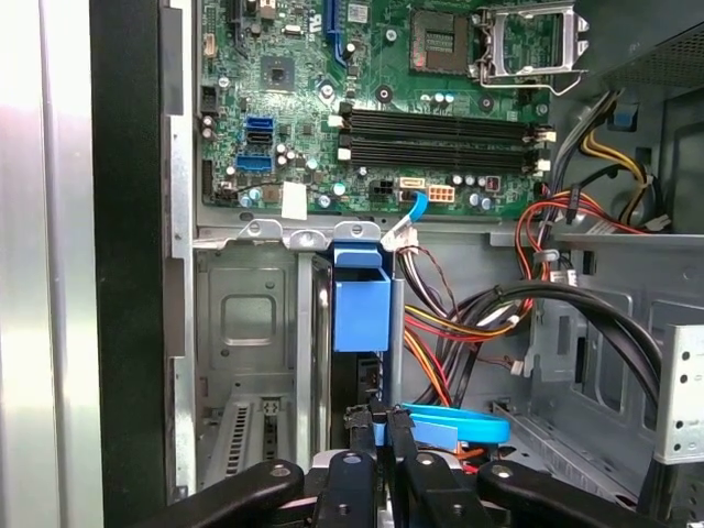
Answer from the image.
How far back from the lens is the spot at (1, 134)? 12.3 centimetres
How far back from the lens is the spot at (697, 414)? 18.8 centimetres
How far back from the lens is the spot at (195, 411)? 14.6 centimetres
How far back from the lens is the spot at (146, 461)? 13.8 centimetres
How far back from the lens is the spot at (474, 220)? 32.9 centimetres
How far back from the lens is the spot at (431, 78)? 30.5 centimetres
